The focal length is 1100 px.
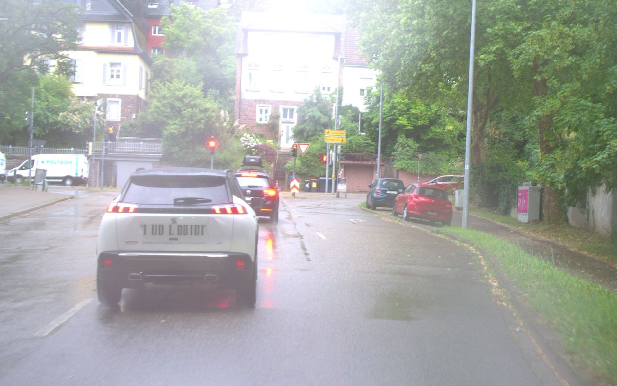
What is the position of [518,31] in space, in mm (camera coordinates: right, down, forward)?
(6605, -4866, 34225)

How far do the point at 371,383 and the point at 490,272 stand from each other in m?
10.0

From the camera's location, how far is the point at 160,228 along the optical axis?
449 inches

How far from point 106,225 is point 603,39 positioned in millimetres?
22643

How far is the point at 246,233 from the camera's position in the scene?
11510 millimetres

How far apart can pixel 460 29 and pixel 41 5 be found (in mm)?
30949

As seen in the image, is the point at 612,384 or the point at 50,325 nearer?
the point at 612,384

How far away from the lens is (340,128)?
240ft

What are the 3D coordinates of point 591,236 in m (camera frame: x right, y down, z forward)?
(10.00, 1.66, 38.61)

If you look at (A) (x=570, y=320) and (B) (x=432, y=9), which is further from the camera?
(B) (x=432, y=9)

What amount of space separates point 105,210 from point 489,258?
1134 cm

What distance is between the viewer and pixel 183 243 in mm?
11383

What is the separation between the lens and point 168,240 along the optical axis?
11.4 m

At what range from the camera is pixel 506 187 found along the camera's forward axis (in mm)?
55966

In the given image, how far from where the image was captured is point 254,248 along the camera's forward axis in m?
11.6

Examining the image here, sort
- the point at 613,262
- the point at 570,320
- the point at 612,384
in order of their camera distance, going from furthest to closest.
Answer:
the point at 613,262 → the point at 570,320 → the point at 612,384

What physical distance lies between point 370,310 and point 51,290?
11.5ft

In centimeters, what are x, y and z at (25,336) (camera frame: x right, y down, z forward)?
(-255, 133, 999)

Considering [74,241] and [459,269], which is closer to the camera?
[74,241]

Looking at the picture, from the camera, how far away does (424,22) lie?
35.5 meters

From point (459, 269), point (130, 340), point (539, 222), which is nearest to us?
point (130, 340)

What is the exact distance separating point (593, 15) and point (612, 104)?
221 inches

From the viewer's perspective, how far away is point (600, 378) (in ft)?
25.1
